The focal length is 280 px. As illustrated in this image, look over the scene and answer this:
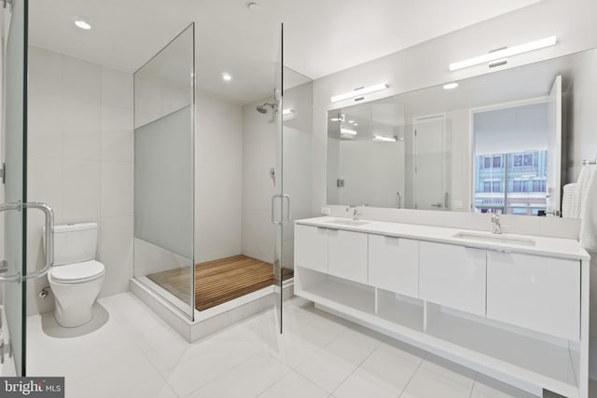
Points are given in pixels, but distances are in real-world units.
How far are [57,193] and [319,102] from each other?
2.65 meters

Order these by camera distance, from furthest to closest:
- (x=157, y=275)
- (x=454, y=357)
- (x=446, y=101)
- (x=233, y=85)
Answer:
(x=233, y=85) → (x=157, y=275) → (x=446, y=101) → (x=454, y=357)

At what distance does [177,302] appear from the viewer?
2320mm

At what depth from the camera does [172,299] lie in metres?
2.39

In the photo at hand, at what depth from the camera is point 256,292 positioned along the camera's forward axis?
8.68 feet

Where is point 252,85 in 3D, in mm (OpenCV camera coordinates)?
(-532, -1310, 3195)

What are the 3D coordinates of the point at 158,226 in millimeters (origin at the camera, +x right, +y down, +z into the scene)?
(-1254, 242, 2479)

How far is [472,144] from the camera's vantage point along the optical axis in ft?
6.88

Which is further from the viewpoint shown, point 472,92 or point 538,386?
point 472,92

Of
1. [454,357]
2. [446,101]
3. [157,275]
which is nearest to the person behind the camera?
[454,357]

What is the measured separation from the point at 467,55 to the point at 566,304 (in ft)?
5.80

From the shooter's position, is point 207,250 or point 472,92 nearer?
point 472,92

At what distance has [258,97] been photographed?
11.6ft

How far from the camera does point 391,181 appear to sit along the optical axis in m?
2.58

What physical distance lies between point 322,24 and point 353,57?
0.59 m

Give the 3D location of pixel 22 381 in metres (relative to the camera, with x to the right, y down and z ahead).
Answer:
(-1.22, 0.81, 1.23)

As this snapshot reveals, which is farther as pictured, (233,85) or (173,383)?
(233,85)

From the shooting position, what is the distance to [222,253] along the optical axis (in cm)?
376

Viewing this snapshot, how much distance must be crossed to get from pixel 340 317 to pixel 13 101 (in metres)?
2.49

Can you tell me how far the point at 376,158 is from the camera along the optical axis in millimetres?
2699

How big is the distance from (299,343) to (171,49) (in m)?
2.49

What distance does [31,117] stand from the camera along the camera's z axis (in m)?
2.35

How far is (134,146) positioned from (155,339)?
6.21 feet
